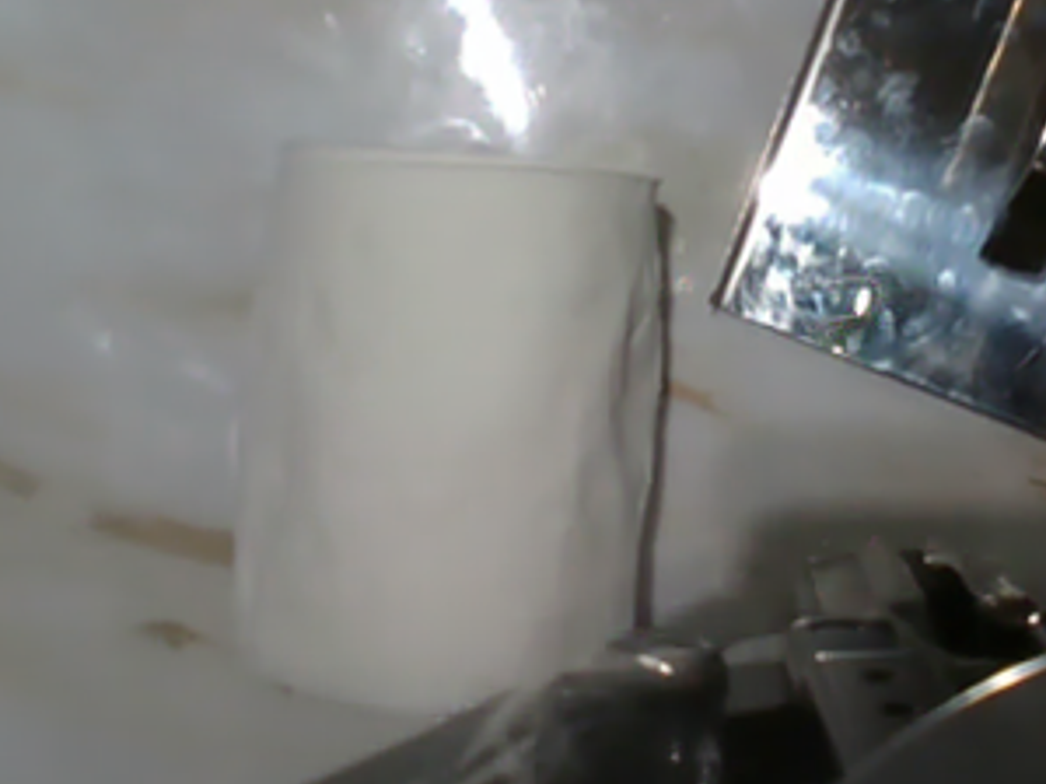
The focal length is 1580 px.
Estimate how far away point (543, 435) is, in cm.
31.7
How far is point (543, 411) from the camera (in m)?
0.316
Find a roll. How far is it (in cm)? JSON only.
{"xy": [446, 453], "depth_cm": 31.2}
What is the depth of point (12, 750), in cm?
39.3
